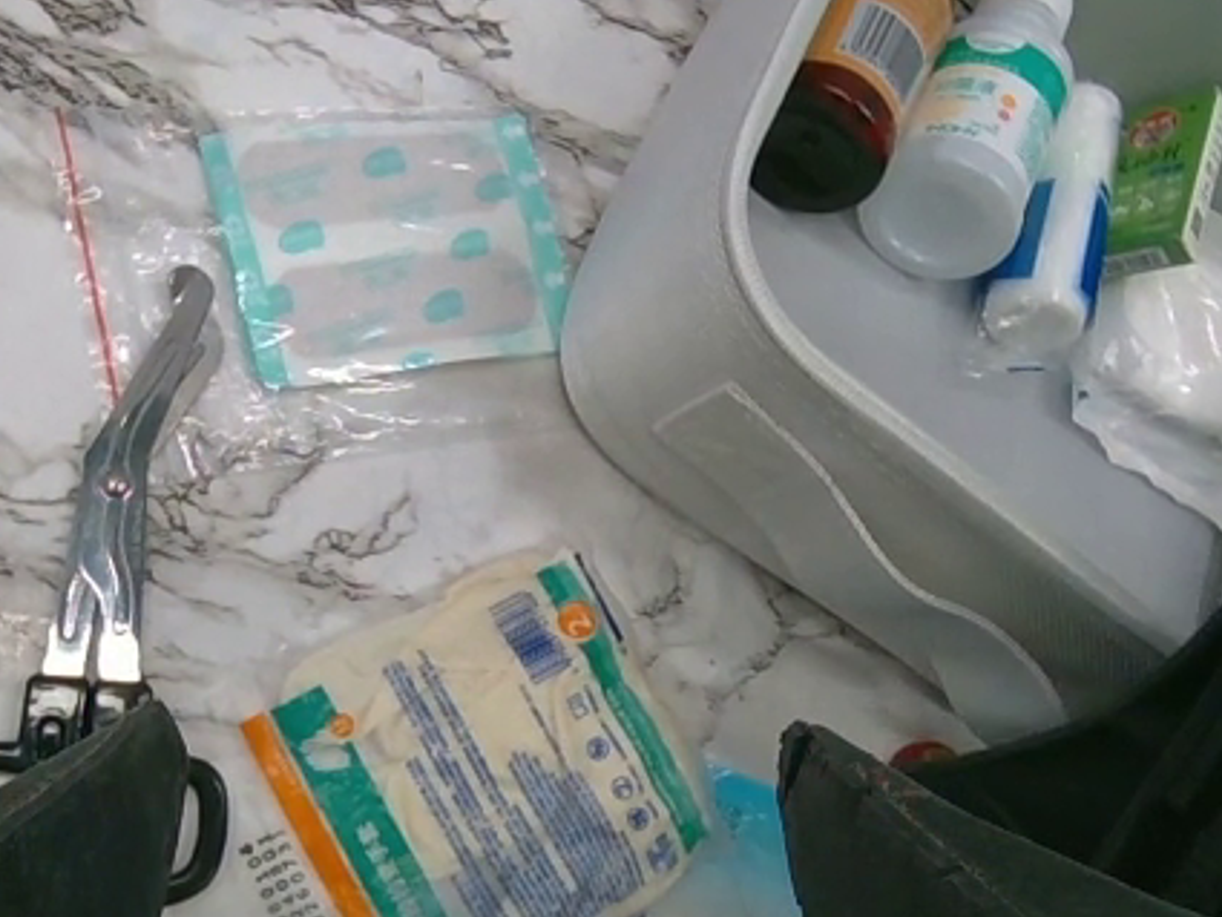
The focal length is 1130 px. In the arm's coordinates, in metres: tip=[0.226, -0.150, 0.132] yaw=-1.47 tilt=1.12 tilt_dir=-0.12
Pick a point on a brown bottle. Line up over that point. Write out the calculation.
Brown bottle: pixel (826, 153)
Going straight down, the gripper lands at: (274, 793)
Error right in the picture ≈ 0.132 m
Error up in the picture ≈ 0.172 m
Picture right, in the arm's axes = (cos(yaw), sin(yaw)) = (cos(-1.47), sin(-1.47)) = (0.101, -0.995)
Picture up, in the arm's axes = (-sin(yaw), cos(yaw)) = (0.995, 0.101)
Move = error right · picture right + error up · picture up = 0.132 · (0.101, -0.995) + 0.172 · (0.995, 0.101) = (0.184, -0.114) m
Target = tip + move = (0.226, -0.150) + (0.184, -0.114) = (0.410, -0.264) m
Distance to move = √(0.184² + (-0.114)²) = 0.216 m
Lined up to begin with (within 0.02 m)? 0.216 ≥ 0.02, so no
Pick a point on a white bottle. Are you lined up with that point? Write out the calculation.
White bottle: pixel (947, 211)
Going straight down, the gripper lands at: (274, 793)
Error right in the picture ≈ 0.172 m
Error up in the picture ≈ 0.163 m
Picture right, in the arm's axes = (cos(yaw), sin(yaw)) = (cos(-1.47), sin(-1.47)) = (0.101, -0.995)
Picture up, in the arm's axes = (-sin(yaw), cos(yaw)) = (0.995, 0.101)
Move = error right · picture right + error up · picture up = 0.172 · (0.101, -0.995) + 0.163 · (0.995, 0.101) = (0.180, -0.155) m
Target = tip + move = (0.226, -0.150) + (0.180, -0.155) = (0.406, -0.305) m
Distance to move = √(0.180² + (-0.155)²) = 0.238 m
Lined up (within 0.02 m)? 0.238 ≥ 0.02, so no
